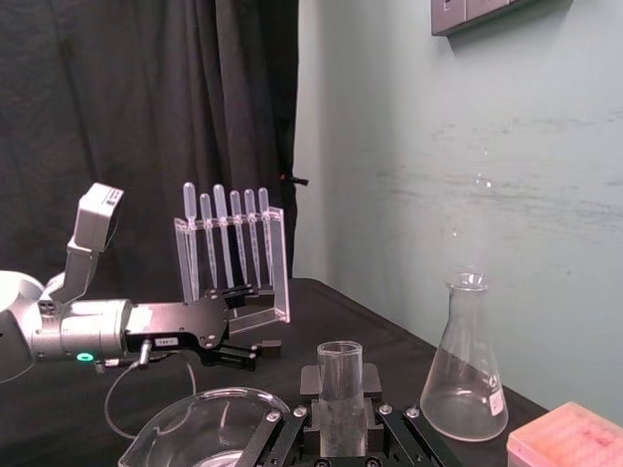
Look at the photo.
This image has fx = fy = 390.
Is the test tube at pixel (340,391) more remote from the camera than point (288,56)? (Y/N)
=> N.
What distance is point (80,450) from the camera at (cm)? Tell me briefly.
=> Looks like 38.3 cm.
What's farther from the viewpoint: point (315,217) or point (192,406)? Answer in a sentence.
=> I think point (315,217).
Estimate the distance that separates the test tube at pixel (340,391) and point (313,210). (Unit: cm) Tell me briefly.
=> Roughly 126.7 cm.
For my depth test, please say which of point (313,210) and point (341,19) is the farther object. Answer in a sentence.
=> Point (313,210) is more distant.
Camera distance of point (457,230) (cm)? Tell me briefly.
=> Looks like 81.0 cm.
